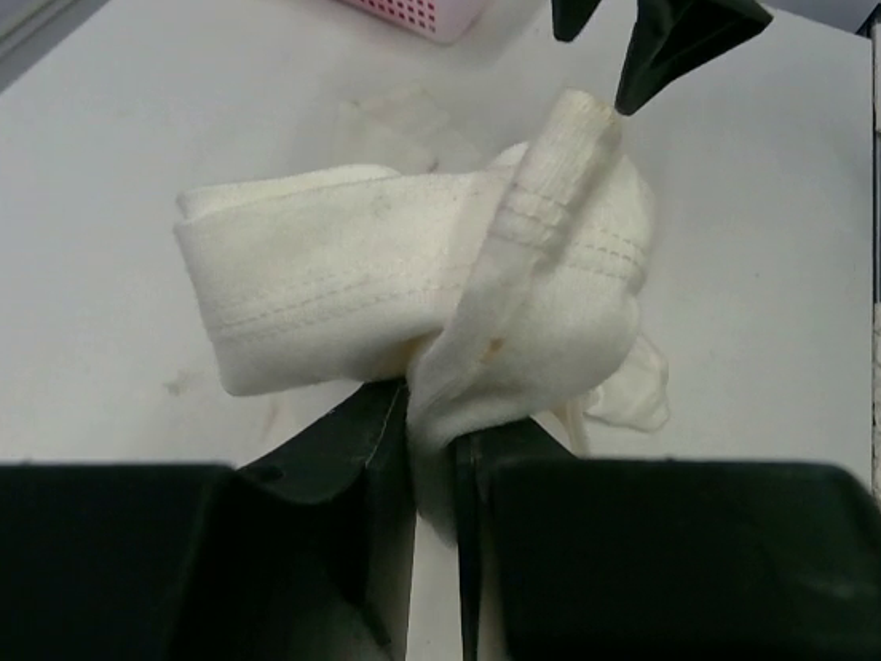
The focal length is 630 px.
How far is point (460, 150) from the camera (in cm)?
50.9
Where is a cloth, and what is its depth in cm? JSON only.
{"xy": [487, 286], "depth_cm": 8.5}
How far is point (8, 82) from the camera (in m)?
0.49
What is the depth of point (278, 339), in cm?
9.2
